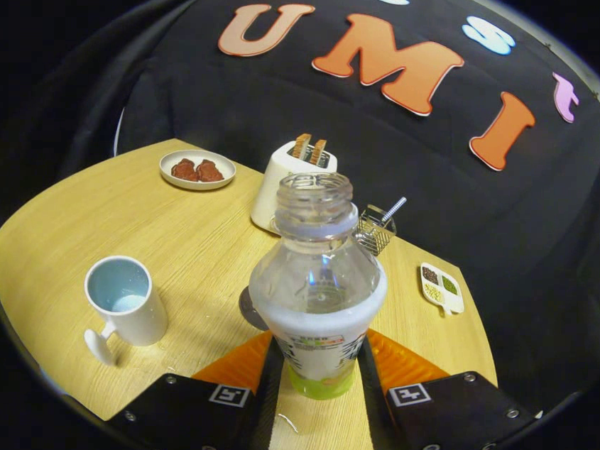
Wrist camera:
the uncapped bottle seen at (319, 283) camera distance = 84 mm
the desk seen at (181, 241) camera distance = 359 mm
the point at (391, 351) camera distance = 102 mm
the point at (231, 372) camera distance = 87 mm
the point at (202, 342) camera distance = 232 mm
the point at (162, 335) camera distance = 212 mm
